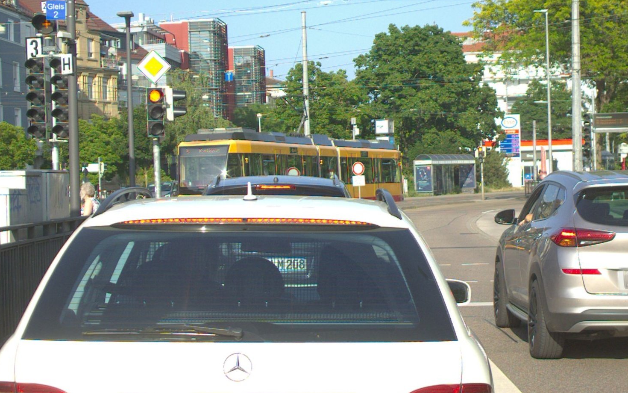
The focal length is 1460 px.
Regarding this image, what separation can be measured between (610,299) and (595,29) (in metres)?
59.2

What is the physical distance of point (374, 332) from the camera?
4530 millimetres

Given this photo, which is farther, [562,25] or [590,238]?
[562,25]

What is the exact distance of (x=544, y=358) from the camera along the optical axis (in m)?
12.5

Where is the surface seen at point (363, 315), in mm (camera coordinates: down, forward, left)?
(369, 4566, -155)

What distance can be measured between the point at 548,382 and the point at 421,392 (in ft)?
23.5

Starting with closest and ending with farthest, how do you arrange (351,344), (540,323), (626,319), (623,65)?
(351,344), (626,319), (540,323), (623,65)

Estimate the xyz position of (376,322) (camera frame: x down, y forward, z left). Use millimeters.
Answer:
(386, 4511, -194)

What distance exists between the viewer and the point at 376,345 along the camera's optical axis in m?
4.52

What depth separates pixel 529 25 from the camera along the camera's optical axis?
71633 millimetres

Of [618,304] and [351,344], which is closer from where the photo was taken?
[351,344]

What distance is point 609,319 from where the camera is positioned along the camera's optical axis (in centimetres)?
1181

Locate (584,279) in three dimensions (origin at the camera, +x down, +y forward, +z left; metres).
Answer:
(0.69, 12.13, -2.25)

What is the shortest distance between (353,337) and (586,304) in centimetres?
769

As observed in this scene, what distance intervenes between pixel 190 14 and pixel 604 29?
4820 centimetres

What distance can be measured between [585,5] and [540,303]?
2235 inches

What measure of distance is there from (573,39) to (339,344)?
6730cm

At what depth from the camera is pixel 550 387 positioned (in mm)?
11040

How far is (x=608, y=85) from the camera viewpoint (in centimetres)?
7583

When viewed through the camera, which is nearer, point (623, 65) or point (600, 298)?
point (600, 298)

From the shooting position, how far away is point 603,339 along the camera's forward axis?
12495mm

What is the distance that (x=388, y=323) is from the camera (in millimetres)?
4538

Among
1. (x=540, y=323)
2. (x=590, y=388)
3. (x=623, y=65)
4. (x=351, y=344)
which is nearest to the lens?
(x=351, y=344)
